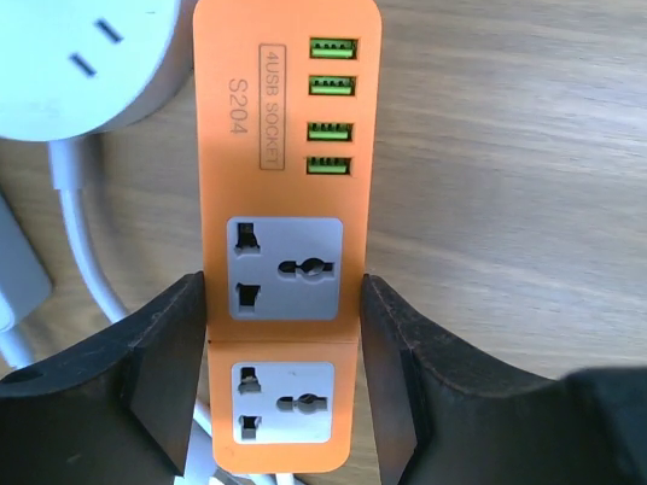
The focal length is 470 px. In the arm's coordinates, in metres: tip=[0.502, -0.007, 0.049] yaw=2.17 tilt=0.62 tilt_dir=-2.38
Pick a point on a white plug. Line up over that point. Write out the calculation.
White plug: at (51, 38)
Where the gripper would land: (284, 283)
Error right in the picture ≈ -0.063 m
Error up in the picture ≈ 0.073 m
Picture right, in the arm's axes = (cos(yaw), sin(yaw)) = (cos(2.17), sin(2.17)) = (-0.564, 0.826)
Picture up, in the arm's axes = (-sin(yaw), cos(yaw)) = (-0.826, -0.564)
Move = error right × picture right + error up × picture up = -0.063 × (-0.564, 0.826) + 0.073 × (-0.826, -0.564) = (-0.025, -0.093) m
Target = tip + move = (0.502, -0.007) + (-0.025, -0.093) = (0.477, -0.100) m
Distance to move = √((-0.025)² + (-0.093)²) = 0.096 m
Lined up to begin with (within 0.02 m)? 0.096 ≥ 0.02, so no
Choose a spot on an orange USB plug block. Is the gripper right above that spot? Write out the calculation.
Orange USB plug block: at (287, 53)
Where the gripper would land: (284, 283)
Error right in the picture ≈ 0.003 m
Error up in the picture ≈ 0.067 m
Picture right, in the arm's axes = (cos(yaw), sin(yaw)) = (cos(2.17), sin(2.17)) = (-0.564, 0.826)
Picture up, in the arm's axes = (-sin(yaw), cos(yaw)) = (-0.826, -0.564)
Move = error right × picture right + error up × picture up = 0.003 × (-0.564, 0.826) + 0.067 × (-0.826, -0.564) = (-0.057, -0.035) m
Target = tip + move = (0.502, -0.007) + (-0.057, -0.035) = (0.445, -0.042) m
Distance to move = √((-0.057)² + (-0.035)²) = 0.067 m
Lined up (within 0.02 m)? 0.067 ≥ 0.02, so no
